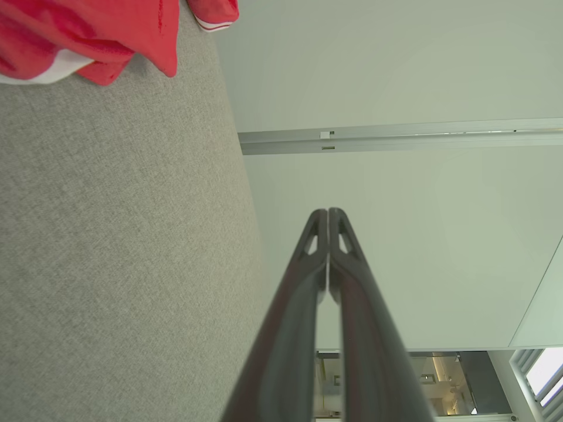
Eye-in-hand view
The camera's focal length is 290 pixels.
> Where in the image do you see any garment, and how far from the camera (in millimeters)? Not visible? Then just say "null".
(90,35), 142 mm
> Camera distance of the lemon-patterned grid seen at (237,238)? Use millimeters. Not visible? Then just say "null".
null
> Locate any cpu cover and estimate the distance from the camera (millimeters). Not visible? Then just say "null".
null
